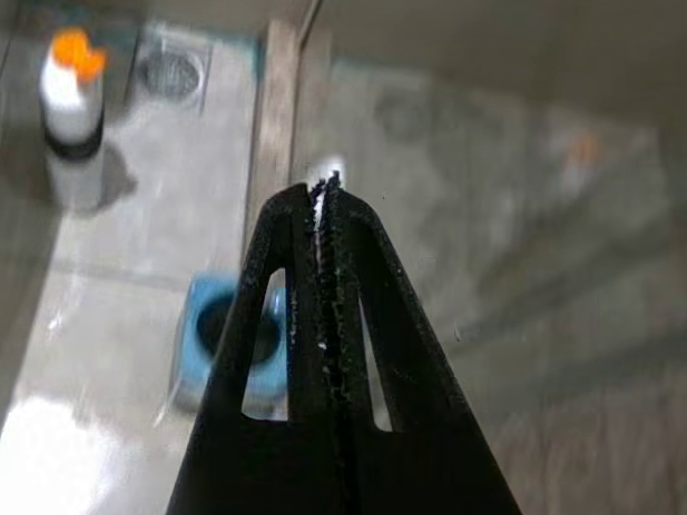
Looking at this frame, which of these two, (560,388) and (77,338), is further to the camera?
(560,388)

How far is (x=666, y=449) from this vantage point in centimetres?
92.5

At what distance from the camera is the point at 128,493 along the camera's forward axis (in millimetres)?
734

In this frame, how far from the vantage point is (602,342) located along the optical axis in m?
0.955

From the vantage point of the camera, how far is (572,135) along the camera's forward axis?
1.074 m

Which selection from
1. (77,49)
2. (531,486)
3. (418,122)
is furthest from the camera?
(418,122)

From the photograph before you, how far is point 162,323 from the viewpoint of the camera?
0.808m

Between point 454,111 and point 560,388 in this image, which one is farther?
point 454,111

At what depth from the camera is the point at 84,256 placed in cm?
80.4

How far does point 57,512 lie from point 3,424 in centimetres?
10.7

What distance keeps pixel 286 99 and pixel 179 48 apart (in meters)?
0.176

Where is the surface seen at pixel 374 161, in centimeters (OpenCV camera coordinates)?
(3.7, -12.4, 94.9)

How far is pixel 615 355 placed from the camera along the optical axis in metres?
0.954

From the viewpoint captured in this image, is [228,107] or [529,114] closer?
[228,107]

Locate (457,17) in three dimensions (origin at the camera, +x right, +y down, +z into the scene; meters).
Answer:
(0.135, -0.293, 0.900)

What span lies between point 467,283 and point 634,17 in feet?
1.233

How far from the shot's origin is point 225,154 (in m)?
0.914

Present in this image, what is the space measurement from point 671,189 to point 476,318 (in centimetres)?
38.6

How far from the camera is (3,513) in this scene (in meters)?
0.687

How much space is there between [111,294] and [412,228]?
14.93 inches

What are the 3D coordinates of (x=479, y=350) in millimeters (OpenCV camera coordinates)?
(159, 112, 896)

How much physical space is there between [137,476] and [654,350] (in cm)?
65.8

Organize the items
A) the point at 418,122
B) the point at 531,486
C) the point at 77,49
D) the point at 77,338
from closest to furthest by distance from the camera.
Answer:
the point at 77,49, the point at 77,338, the point at 531,486, the point at 418,122
